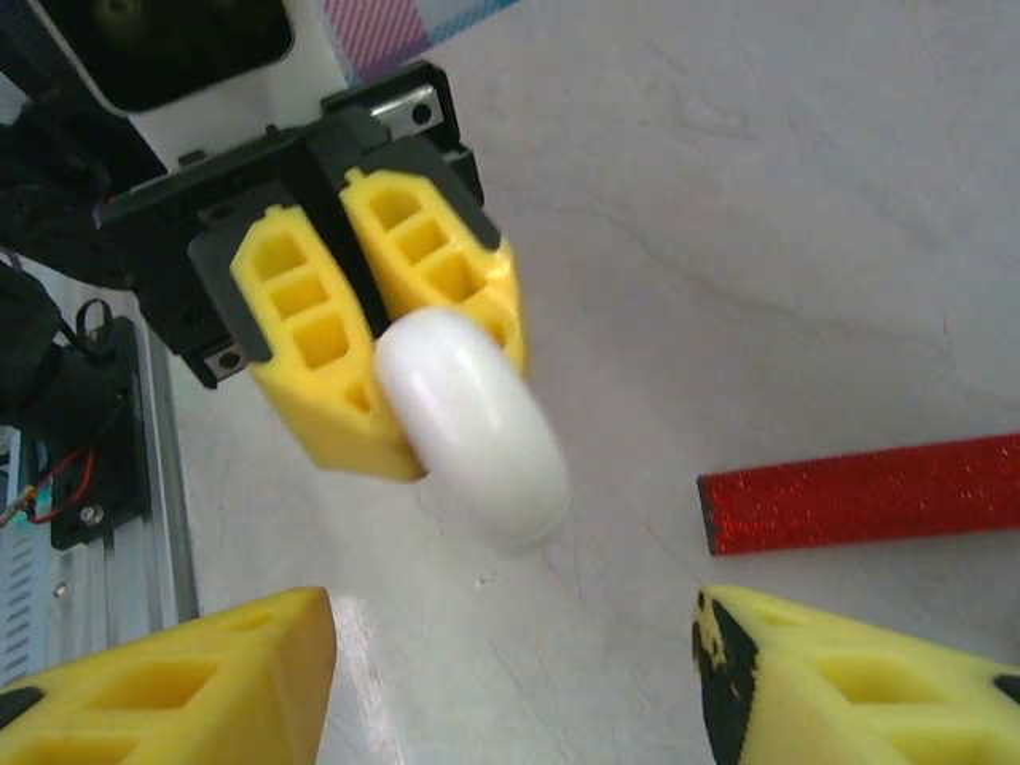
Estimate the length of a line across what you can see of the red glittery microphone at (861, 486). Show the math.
True span ≈ 3.7 cm
Edges: (858, 455), (868, 540)
Span in the image = √((868 − 858)² + (540 − 455)²) = 86 px
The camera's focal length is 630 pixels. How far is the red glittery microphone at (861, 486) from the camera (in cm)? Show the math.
Depth = focal length × true span / span in the image = 630 × 3.7 / 86 = 27.1 cm
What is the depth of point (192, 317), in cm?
16.9
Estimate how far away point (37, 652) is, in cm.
38.4
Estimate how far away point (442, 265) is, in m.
0.134
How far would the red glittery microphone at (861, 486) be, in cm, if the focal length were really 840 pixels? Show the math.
Depth = focal length × true span / span in the image = 840 × 3.7 / 86 = 36.1 cm
